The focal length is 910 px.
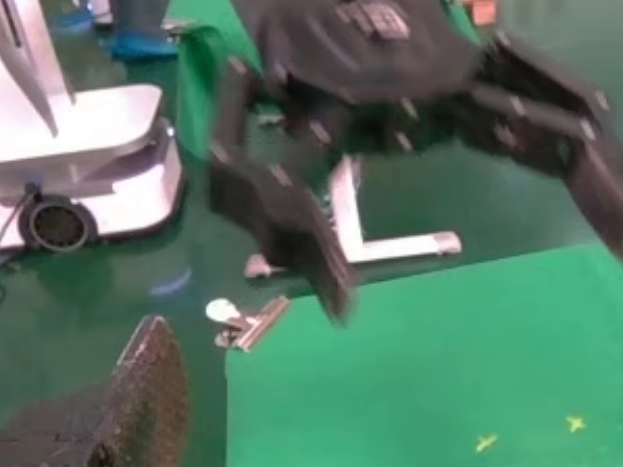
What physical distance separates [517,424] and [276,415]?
182 mm

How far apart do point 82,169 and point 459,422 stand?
6.527ft

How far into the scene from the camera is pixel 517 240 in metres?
2.126

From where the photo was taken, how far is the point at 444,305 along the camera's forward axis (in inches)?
31.13

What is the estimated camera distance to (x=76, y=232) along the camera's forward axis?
2.443m

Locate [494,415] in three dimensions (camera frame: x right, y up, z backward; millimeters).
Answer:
(137, -136, -658)

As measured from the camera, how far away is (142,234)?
2506mm

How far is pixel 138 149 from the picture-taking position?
2561 mm

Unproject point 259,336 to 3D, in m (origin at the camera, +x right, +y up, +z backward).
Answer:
(-0.042, -0.089, -0.783)

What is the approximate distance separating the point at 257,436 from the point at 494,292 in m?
0.254

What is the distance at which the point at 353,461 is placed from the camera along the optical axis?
63.9 centimetres

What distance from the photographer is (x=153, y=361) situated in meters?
0.135

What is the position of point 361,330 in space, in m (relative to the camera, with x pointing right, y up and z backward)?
(0.044, -0.083, -0.774)

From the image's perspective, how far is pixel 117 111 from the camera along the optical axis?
264.3 cm

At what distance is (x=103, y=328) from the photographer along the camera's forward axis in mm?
2138
